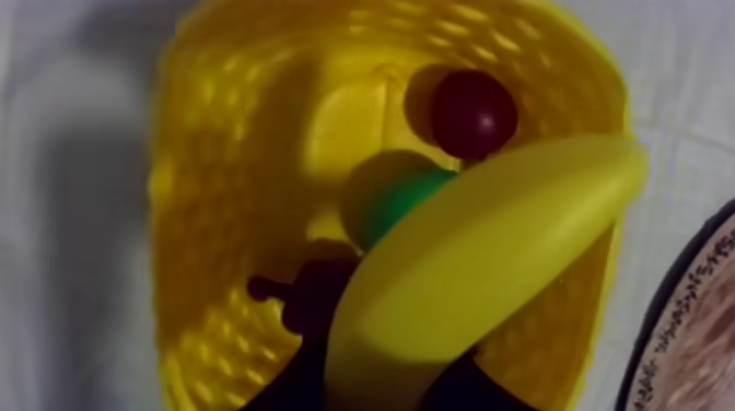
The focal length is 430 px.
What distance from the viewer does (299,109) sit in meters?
0.22

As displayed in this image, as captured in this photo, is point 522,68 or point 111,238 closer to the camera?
point 522,68

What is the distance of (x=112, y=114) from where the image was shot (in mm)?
234

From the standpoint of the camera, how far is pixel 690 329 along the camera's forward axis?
0.870 feet

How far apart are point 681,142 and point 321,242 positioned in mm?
267

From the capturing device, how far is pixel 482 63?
0.647ft

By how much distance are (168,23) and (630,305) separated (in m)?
0.38

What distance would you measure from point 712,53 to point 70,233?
0.50 metres

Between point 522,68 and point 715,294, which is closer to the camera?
point 522,68

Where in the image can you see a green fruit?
[399, 197]

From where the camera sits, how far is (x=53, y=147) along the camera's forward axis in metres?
0.24

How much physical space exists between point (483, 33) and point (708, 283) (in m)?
0.28

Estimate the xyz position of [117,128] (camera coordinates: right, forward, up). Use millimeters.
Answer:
(-162, 237, 52)

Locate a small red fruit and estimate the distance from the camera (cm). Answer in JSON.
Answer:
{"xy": [473, 113], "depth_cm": 19.6}

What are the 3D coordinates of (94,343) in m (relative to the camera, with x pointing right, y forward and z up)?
(-0.213, 0.269, -0.105)

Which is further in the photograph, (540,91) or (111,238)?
(111,238)

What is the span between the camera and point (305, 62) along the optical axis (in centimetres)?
20.5

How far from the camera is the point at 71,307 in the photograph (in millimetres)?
262

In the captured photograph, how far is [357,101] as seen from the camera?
22.4 cm
